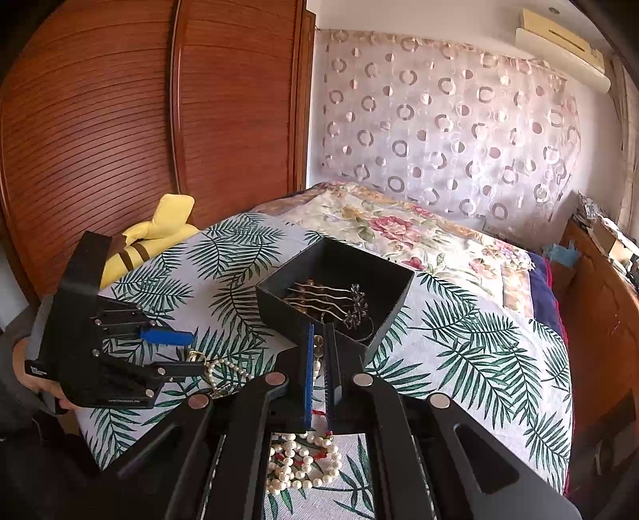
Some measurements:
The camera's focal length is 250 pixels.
**Determine whether the wooden wardrobe at pixel (139, 120) or the floral quilt at pixel (399, 232) is closer to the camera.**
the wooden wardrobe

**Give me the depth of the yellow plush toy at pixel (159, 228). Say it as you would aloud.**
fifty-seven centimetres

**How far into the scene is the surface at (302, 266), counting from the camera? Say it as you would aloud.**
thirty centimetres

**What's the z-distance of the patterned curtain at pixel (439, 132) from the camera? Say it as you would aloud.**
one hundred fifty-six centimetres

**In this picture, how far from the camera is the surface at (272, 202)? Say it as you would aloud.**
one hundred sixteen centimetres

